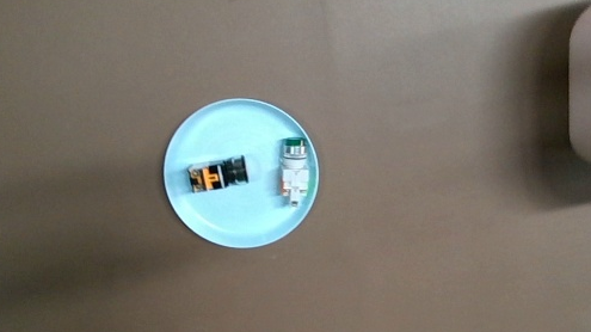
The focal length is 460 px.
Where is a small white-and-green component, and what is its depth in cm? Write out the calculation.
Location: (294, 167)
Edge pixels: (294, 137), (294, 206)
Size in the image = 206 − 137 = 69 px
True size ≈ 8.1 cm
Depth = focal length × true size ÷ size in the image = 460 × 8.1 ÷ 69 = 54.0 cm
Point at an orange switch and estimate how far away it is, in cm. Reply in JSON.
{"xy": [217, 174], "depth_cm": 54.6}
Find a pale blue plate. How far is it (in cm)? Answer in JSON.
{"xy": [219, 220], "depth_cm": 58.6}
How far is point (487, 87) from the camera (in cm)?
56.6
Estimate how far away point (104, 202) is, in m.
0.573
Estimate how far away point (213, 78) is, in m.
0.540
